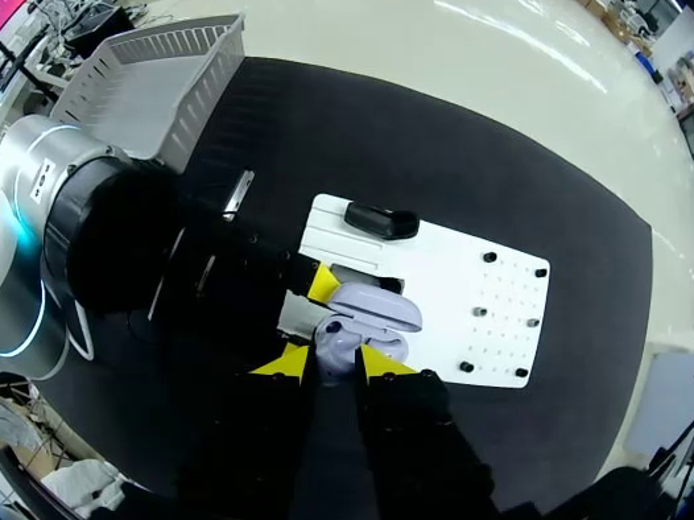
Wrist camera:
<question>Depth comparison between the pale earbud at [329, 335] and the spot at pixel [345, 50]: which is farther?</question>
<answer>the spot at pixel [345, 50]</answer>
